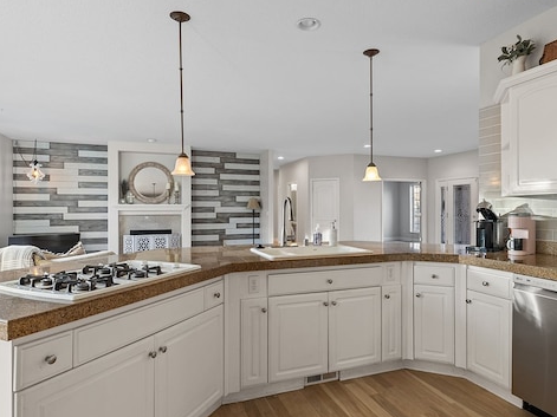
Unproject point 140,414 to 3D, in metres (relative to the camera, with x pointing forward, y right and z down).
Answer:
(1.60, -0.60, 0.89)

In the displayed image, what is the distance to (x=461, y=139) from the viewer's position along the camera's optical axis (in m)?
6.79

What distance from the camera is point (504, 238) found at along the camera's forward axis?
281 centimetres

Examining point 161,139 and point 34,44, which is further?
point 161,139

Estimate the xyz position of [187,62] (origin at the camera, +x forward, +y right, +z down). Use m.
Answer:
(3.27, -0.78, -1.26)

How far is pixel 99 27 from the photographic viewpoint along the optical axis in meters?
2.65

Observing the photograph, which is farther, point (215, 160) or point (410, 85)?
point (215, 160)

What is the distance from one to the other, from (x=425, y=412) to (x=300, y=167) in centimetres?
753

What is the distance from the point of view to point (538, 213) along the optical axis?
2.63 meters

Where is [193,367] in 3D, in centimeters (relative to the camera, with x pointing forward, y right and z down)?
(196, -45, 84)

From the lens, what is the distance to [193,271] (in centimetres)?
196

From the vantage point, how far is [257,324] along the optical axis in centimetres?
237

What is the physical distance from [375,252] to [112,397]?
1.93m

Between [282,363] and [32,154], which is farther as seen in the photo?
[32,154]

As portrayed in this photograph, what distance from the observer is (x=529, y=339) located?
2.11 meters

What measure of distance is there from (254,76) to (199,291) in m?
2.33

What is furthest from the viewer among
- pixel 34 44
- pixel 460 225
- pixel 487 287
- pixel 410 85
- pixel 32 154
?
pixel 460 225

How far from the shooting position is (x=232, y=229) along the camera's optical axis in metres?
7.76

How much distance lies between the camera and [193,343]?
1.97 meters

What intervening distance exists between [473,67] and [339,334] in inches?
105

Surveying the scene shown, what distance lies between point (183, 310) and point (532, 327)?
1.92 metres

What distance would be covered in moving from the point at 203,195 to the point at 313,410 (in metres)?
5.74

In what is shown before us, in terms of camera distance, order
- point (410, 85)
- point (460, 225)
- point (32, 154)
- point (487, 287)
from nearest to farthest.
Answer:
point (487, 287) → point (410, 85) → point (32, 154) → point (460, 225)
